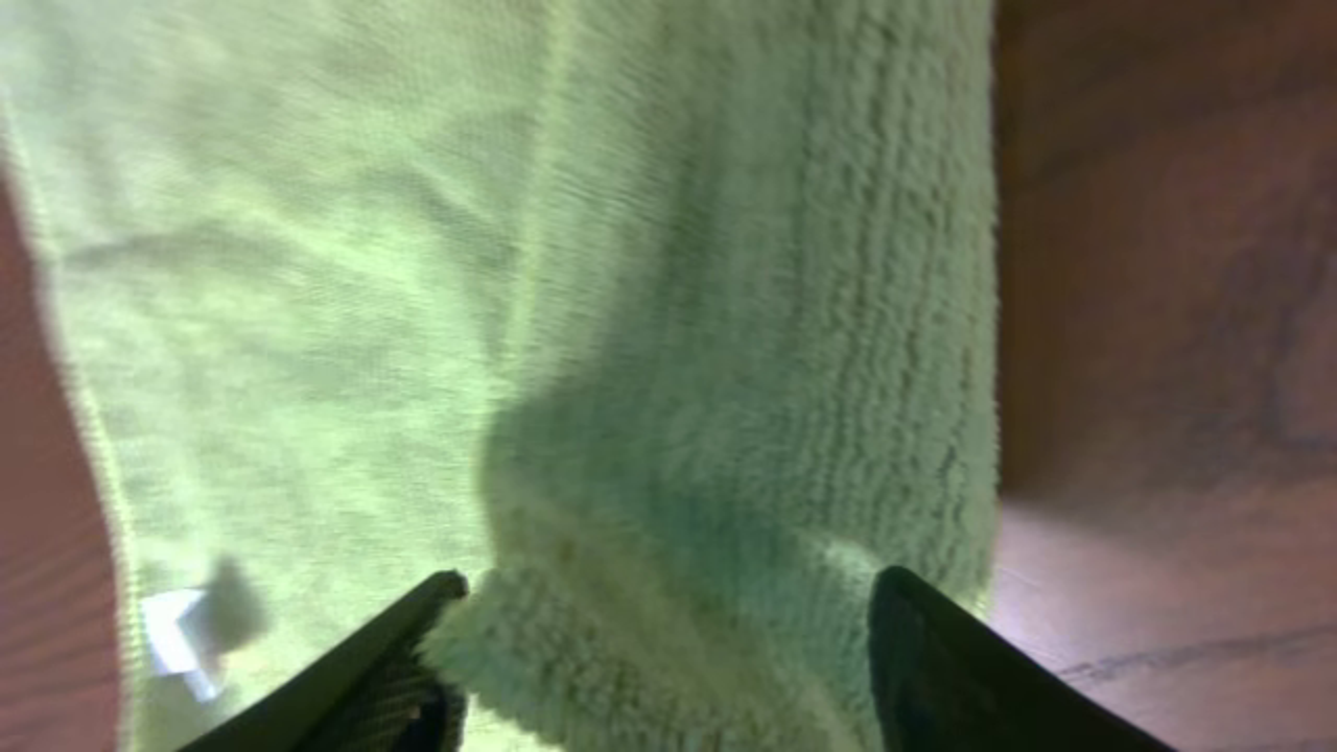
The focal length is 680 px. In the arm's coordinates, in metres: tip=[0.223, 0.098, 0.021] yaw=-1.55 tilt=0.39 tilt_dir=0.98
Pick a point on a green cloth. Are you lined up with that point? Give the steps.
Green cloth: pixel (517, 268)
Spot straight below the gripper: (705, 550)
Gap right in the image ≈ -0.039 m
Gap up in the image ≈ 0.047 m
Image right, in the arm's axes = (cos(yaw), sin(yaw)) = (cos(-1.55), sin(-1.55)) = (0.021, -1.000)
Image up, in the arm's axes = (-sin(yaw), cos(yaw)) = (1.000, 0.021)
Move = gap right × image right + gap up × image up = -0.039 × (0.021, -1.000) + 0.047 × (1.000, 0.021) = (0.046, 0.040) m
Goal = tip + move = (0.223, 0.098) + (0.046, 0.040) = (0.269, 0.138) m
Length of the move = √(0.046² + 0.040²) = 0.061 m
Lined up (within 0.02 m)? 0.061 ≥ 0.02, so no
